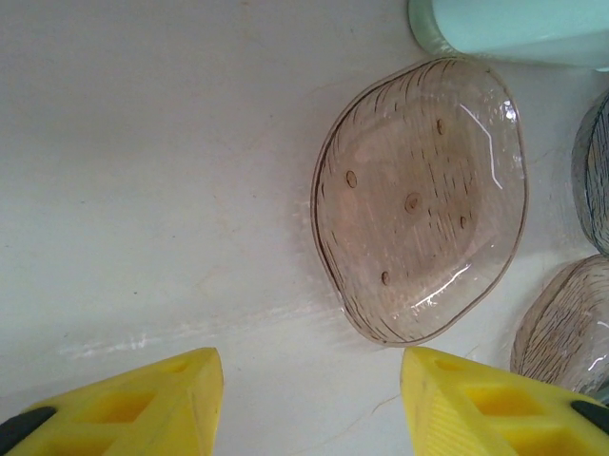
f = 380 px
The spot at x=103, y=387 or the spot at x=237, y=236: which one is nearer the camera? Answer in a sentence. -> The spot at x=103, y=387 sits closer.
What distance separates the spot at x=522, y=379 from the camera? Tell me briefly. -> Close to 7.1 cm.
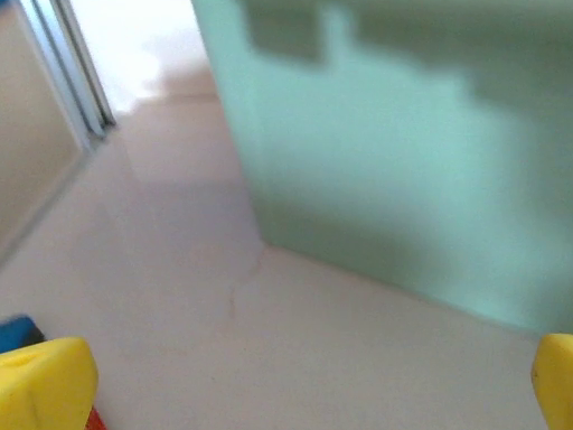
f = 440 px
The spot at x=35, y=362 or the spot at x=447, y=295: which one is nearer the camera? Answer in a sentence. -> The spot at x=35, y=362 sits closer.
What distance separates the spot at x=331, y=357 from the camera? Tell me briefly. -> Close to 25.3 cm.
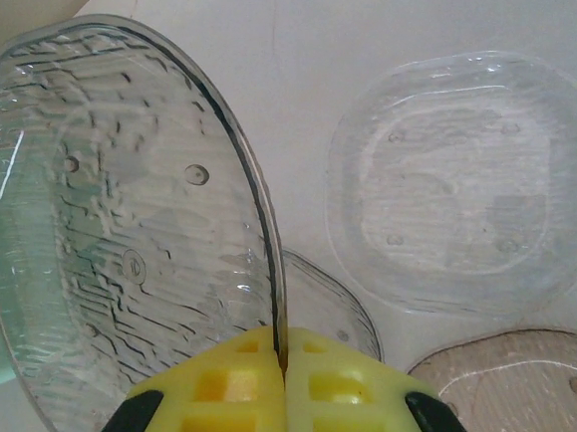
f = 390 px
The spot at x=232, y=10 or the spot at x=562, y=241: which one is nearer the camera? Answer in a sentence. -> The spot at x=562, y=241 sits closer.
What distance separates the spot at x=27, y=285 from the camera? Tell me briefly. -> Close to 16.6 cm.
